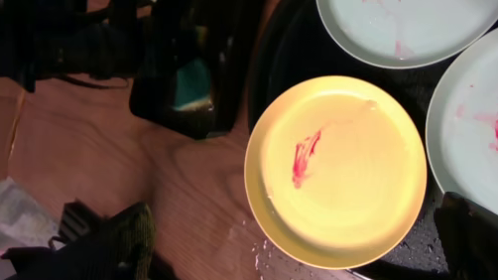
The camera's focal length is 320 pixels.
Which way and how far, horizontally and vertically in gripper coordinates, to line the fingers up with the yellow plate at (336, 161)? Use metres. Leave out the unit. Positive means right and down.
(+0.050, +0.118)
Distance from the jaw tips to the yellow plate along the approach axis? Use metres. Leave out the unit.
0.207
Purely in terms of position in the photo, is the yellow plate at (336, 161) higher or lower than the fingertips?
higher
